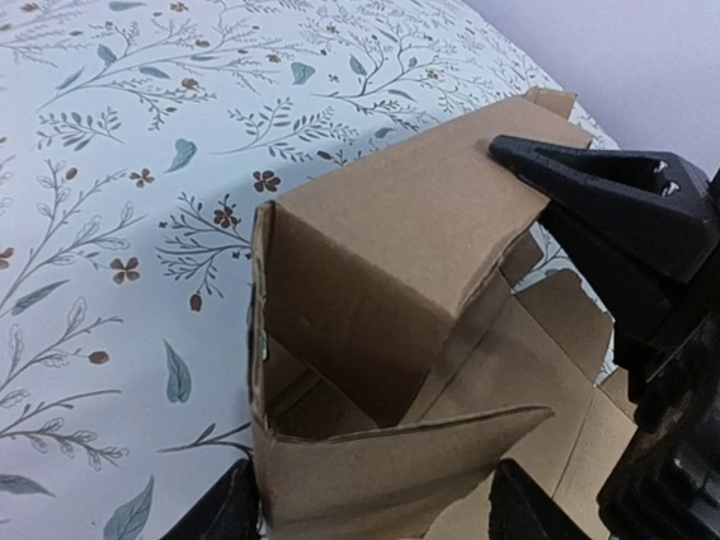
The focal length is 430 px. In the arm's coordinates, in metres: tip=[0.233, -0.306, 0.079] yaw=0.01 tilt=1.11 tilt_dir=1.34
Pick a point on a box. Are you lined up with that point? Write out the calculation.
Box: at (401, 369)
Where the gripper would land if lowered vertically: (375, 484)
Offset right in the picture: about -0.003 m
Offset up in the picture: about 0.023 m
Picture right, in the arm's axes = (cos(yaw), sin(yaw)) = (cos(0.01), sin(0.01)) = (1.000, 0.010)
Picture up, in the arm's axes = (-sin(yaw), cos(yaw)) = (-0.010, 1.000)
Move = offset right * picture right + offset up * picture up = -0.003 * (1.000, 0.010) + 0.023 * (-0.010, 1.000) = (-0.003, 0.023) m
Target = tip + move = (0.233, -0.306) + (-0.003, 0.023) = (0.230, -0.283) m
Distance to move = sqrt((-0.003)^2 + 0.023^2) = 0.023 m
Lined up (within 0.02 m)? 0.023 >= 0.02, so no
